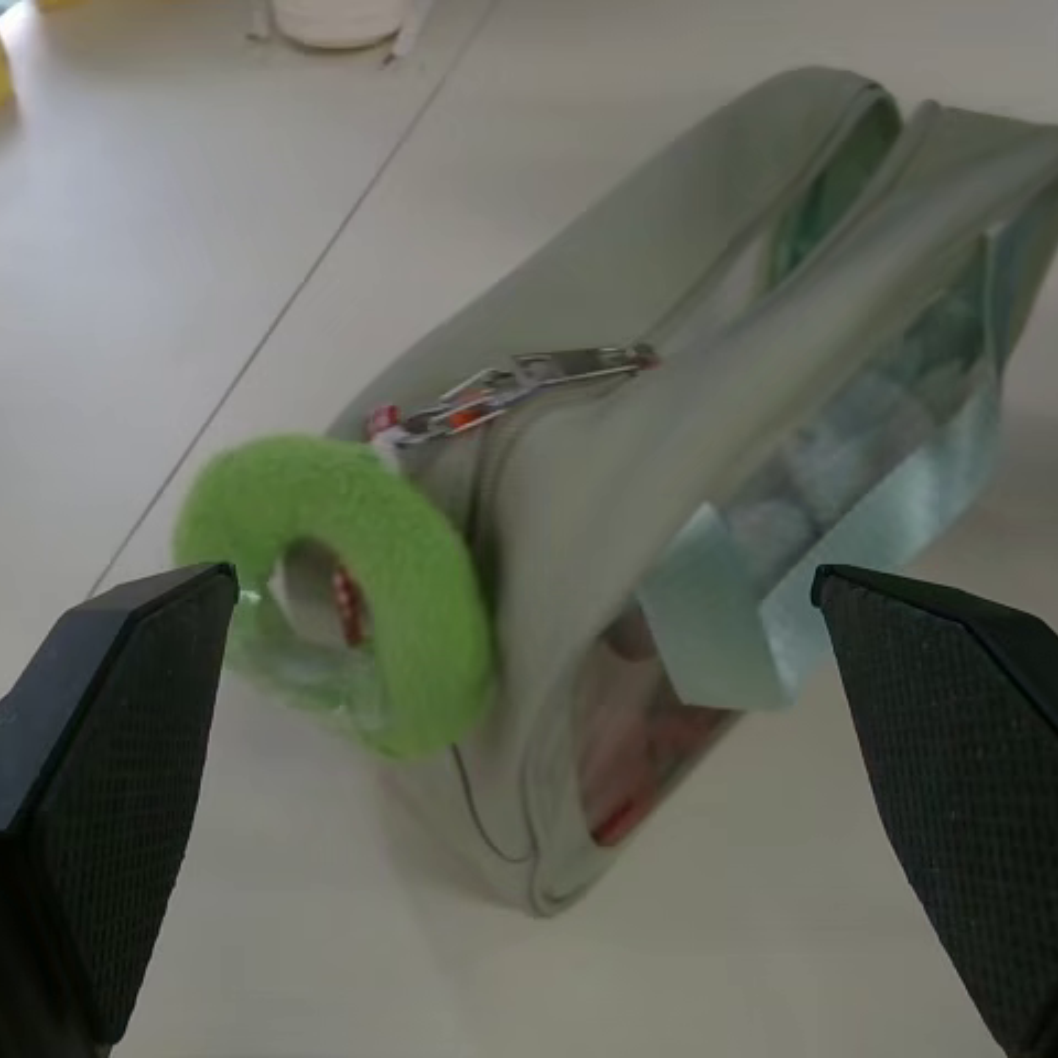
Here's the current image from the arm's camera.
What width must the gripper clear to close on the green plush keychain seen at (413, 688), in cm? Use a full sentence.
To grasp the green plush keychain seen at (413, 688), the gripper must open about 6.9 cm.
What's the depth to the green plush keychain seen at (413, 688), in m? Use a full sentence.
The green plush keychain seen at (413, 688) has a depth from the camera of 0.164 m.
